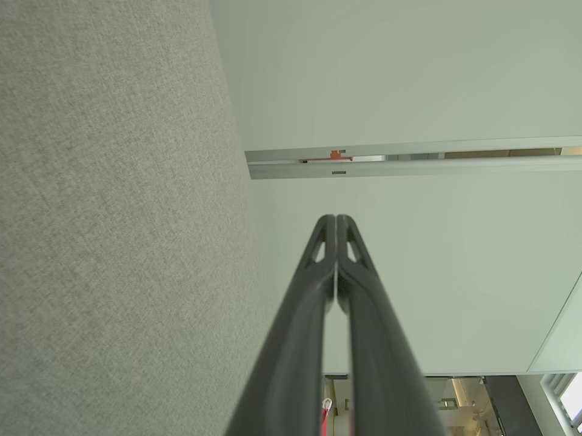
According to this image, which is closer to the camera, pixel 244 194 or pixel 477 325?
pixel 244 194

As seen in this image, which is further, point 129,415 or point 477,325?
point 477,325

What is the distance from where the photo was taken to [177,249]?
25.5cm

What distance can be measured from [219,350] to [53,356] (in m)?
0.181

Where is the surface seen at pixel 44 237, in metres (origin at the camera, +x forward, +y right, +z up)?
(0.153, -0.118, -0.009)

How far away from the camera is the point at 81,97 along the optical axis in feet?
0.563

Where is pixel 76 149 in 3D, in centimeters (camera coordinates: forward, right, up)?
(16.9, -11.4, 3.7)

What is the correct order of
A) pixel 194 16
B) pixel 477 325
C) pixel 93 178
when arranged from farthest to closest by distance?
pixel 477 325, pixel 194 16, pixel 93 178

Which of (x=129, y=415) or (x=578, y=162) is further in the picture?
(x=578, y=162)

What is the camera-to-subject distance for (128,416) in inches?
8.05

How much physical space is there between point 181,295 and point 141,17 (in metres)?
0.215

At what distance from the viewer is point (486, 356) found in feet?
3.532

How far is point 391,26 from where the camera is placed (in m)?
0.555

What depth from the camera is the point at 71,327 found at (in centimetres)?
16.7

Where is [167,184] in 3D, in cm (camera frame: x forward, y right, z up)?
(24.4, -9.6, 2.7)

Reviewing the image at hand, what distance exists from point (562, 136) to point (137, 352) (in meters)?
0.872

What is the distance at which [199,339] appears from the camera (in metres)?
0.283

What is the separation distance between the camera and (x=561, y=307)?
0.867m

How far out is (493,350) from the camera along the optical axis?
1.041m

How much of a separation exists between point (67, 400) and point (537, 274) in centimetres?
108.3

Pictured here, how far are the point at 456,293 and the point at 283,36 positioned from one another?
902 mm

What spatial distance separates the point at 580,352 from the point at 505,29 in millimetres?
1204

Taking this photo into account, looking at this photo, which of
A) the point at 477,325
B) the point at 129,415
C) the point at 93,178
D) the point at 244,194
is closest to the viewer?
the point at 93,178
